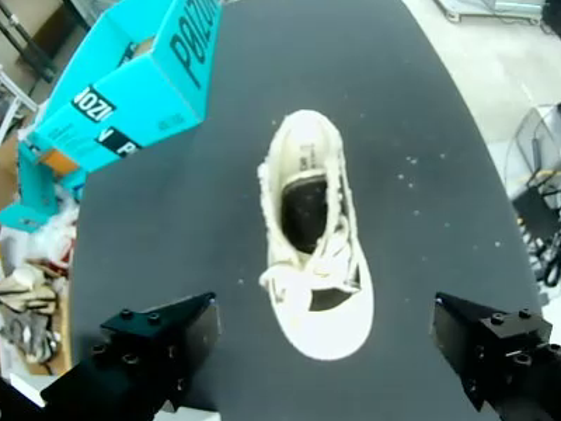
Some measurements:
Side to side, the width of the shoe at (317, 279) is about 76mm.
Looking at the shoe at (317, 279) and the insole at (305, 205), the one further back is the insole.
